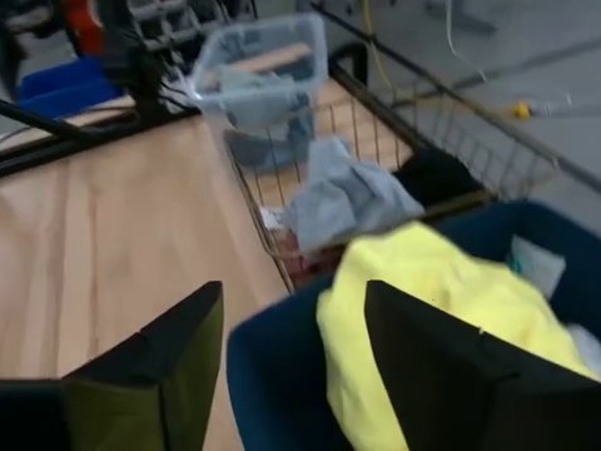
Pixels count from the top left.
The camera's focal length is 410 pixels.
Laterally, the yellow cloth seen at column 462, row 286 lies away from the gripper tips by 12 cm right.
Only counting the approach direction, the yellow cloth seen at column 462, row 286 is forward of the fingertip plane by 13 cm.
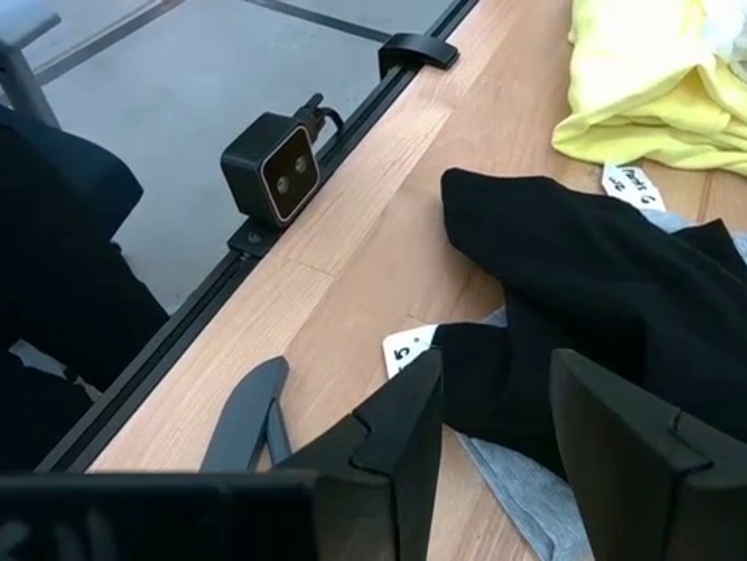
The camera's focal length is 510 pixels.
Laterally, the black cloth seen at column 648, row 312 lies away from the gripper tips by 8 cm right.
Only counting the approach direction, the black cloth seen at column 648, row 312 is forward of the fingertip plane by 11 cm.
